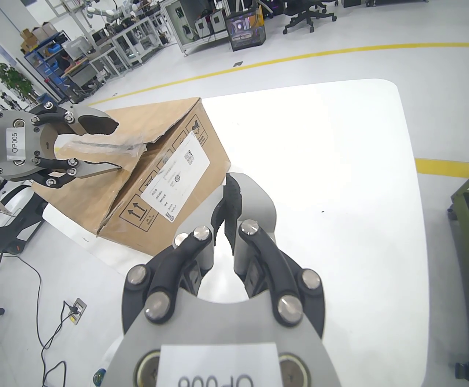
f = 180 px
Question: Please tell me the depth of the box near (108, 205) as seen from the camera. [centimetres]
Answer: 20.0

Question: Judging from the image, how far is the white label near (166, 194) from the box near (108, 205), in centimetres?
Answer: 7.7

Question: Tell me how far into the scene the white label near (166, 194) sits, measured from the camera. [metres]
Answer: 0.259

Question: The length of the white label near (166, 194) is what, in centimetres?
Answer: 12.5

